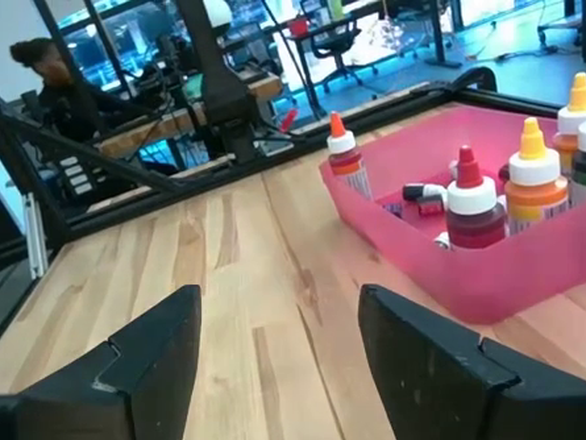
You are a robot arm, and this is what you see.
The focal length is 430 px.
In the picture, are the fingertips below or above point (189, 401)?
The fingertips appear above point (189, 401) in the picture.
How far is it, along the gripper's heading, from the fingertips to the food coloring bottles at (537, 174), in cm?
17.3 centimetres more.
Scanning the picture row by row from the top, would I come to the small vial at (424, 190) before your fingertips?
Yes.
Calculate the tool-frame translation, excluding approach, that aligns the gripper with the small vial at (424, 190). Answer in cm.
Move 16.4 centimetres to the right and 5.0 centimetres down.
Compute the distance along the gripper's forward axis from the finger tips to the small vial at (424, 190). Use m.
Close to 0.323 metres.
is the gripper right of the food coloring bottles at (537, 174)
no
